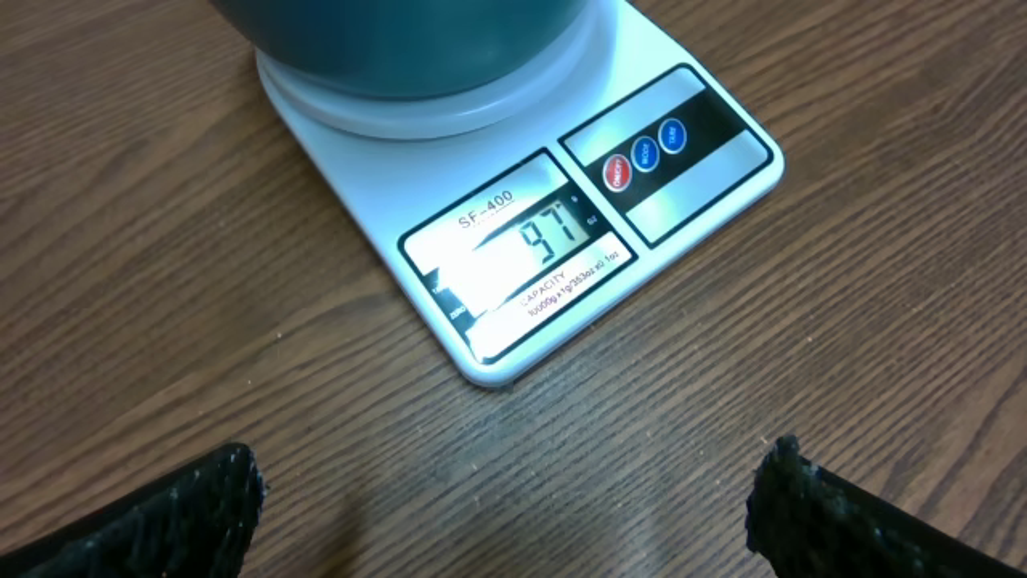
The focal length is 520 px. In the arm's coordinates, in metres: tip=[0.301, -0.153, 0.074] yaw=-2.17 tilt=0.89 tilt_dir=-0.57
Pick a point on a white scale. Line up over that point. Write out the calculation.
White scale: at (533, 187)
Spot straight below the gripper: (519, 499)
Error right in the image ≈ 0.005 m
Error up in the image ≈ 0.106 m
Image right, in the arm's axes = (cos(yaw), sin(yaw)) = (cos(-2.17), sin(-2.17)) = (-0.564, -0.826)
Image up, in the arm's axes = (-sin(yaw), cos(yaw)) = (0.826, -0.564)
Move = error right × image right + error up × image up = 0.005 × (-0.564, -0.826) + 0.106 × (0.826, -0.564) = (0.085, -0.064) m
Goal = tip + move = (0.301, -0.153) + (0.085, -0.064) = (0.386, -0.217) m
Length of the move = √(0.085² + (-0.064)²) = 0.106 m
Lined up already (within 0.02 m)? 0.106 ≥ 0.02, so no
